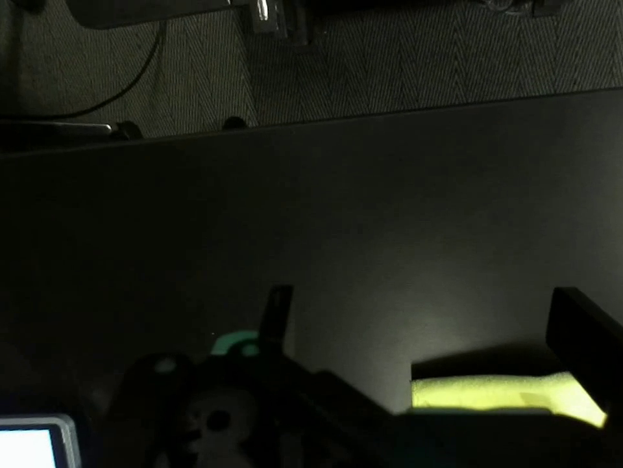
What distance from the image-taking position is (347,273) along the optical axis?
49.1cm

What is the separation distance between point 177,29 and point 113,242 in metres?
0.87

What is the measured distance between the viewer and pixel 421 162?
1.432 feet

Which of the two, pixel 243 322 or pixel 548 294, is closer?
pixel 548 294

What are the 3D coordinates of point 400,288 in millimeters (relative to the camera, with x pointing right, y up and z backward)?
(92, -56, -484)

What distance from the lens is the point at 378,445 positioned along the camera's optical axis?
0.251 feet

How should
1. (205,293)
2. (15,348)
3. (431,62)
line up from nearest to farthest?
(205,293) < (15,348) < (431,62)

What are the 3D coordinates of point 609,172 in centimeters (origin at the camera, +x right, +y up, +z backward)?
(25.9, 5.4, -40.4)

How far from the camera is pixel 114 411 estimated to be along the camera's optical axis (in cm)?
9.4

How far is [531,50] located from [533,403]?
840mm

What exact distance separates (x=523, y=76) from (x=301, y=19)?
0.80 meters

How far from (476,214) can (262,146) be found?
21.4 centimetres

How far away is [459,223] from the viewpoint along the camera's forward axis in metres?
0.45

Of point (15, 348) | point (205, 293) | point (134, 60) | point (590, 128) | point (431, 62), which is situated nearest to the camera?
point (590, 128)

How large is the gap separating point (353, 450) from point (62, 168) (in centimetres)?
53.1

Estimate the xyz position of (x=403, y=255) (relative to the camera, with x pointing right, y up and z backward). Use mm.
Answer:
(92, -21, -471)

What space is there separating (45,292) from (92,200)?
14.5 cm

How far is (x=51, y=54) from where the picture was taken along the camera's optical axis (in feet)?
4.34

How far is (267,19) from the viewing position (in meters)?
0.35

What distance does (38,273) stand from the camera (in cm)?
57.6

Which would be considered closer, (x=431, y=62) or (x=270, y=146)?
(x=270, y=146)

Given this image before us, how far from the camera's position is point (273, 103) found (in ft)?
3.94

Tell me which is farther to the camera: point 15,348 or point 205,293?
point 15,348
